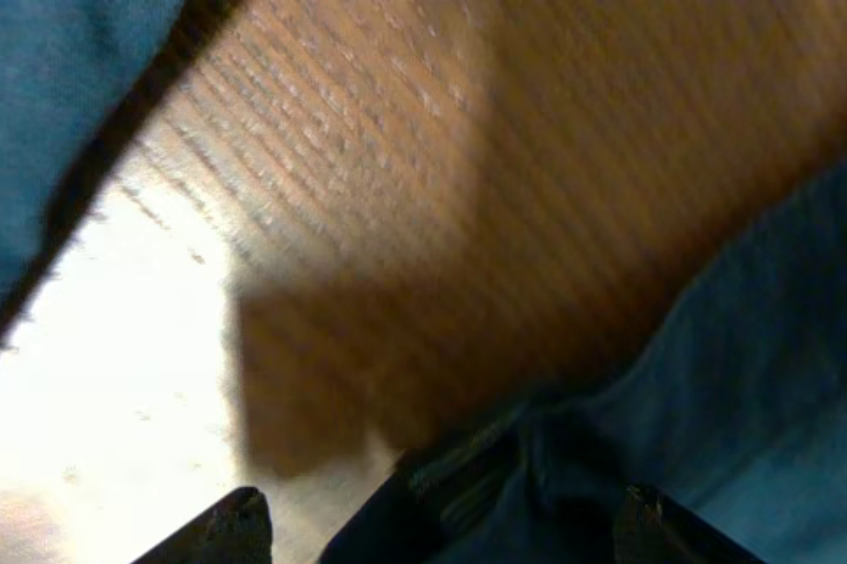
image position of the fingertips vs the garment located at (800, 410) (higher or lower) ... lower
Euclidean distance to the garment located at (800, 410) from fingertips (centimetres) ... 7.0
